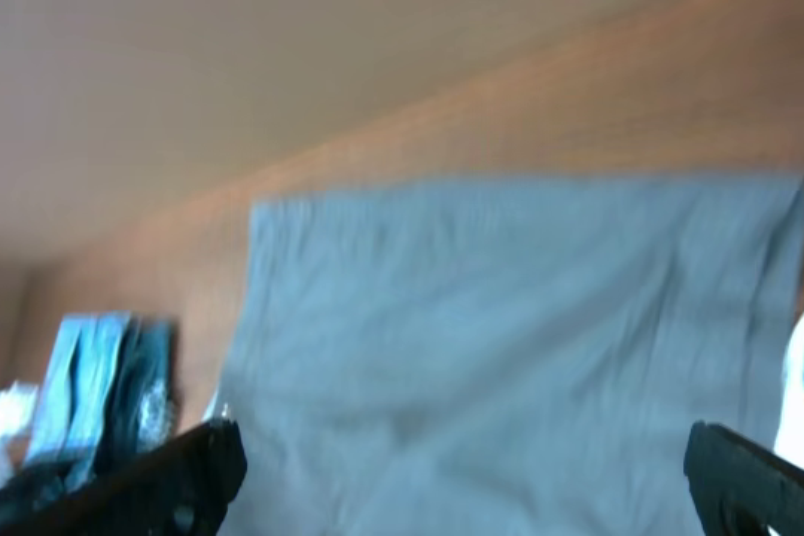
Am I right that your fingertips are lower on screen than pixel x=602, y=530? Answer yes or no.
no
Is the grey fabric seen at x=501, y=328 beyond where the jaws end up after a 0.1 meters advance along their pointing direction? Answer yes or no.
yes
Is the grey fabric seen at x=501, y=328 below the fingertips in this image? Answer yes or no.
no
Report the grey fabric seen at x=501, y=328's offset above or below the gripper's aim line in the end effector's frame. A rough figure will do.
down 0.13 meters
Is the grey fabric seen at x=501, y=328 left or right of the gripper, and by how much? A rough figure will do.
right 0.03 meters
